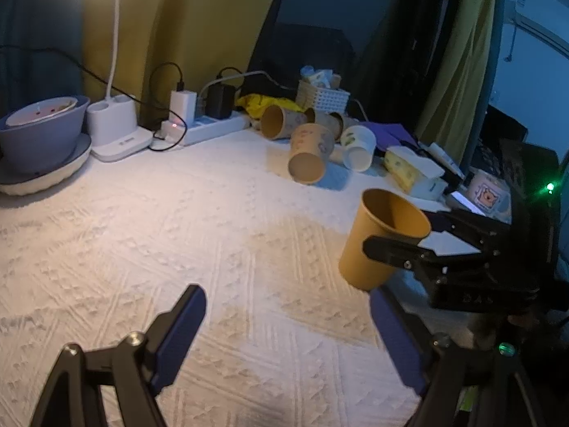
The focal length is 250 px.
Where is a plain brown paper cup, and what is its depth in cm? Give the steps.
Pixel: (311, 143)
Edge pixels: (290, 147), (328, 159)
Size in the image = sqrt((328 - 290)^2 + (159 - 147)^2) = 40 px
Real size ≈ 5.6 cm
Distance from the camera = focal length * real size / size in the image = 250 * 5.6 / 40 = 35.0 cm
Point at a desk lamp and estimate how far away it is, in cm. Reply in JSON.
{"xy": [116, 134], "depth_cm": 30.8}
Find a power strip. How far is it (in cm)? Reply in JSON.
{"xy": [205, 128], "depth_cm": 39.6}
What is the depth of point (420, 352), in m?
0.07
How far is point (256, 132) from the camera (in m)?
0.49
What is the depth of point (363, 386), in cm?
14.8
